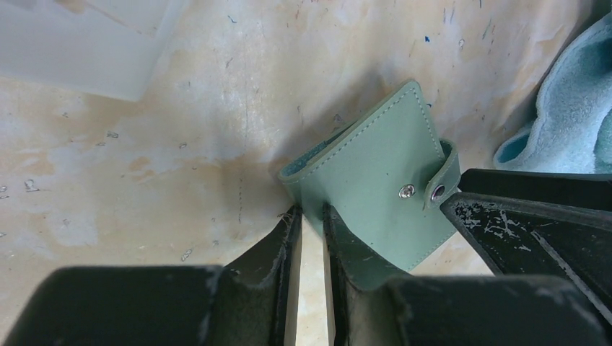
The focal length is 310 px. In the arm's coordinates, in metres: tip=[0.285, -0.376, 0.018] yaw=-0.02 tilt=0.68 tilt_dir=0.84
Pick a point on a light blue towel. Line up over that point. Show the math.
Light blue towel: at (561, 144)
Going straight down, the gripper lands at: (311, 213)
Error right in the image ≈ 0.175 m
Error up in the image ≈ 0.016 m
Image right, in the arm's axes = (cos(yaw), sin(yaw)) = (cos(-0.02), sin(-0.02)) = (1.000, -0.020)
Image up, in the arm's axes = (-sin(yaw), cos(yaw)) = (0.020, 1.000)
Move = error right * image right + error up * image up = 0.175 * (1.000, -0.020) + 0.016 * (0.020, 1.000) = (0.175, 0.013) m
Target = tip + move = (0.285, -0.376) + (0.175, 0.013) = (0.460, -0.363) m
Distance to move = sqrt(0.175^2 + 0.013^2) = 0.175 m
Lined up to begin with (within 0.02 m)? 0.175 >= 0.02, so no
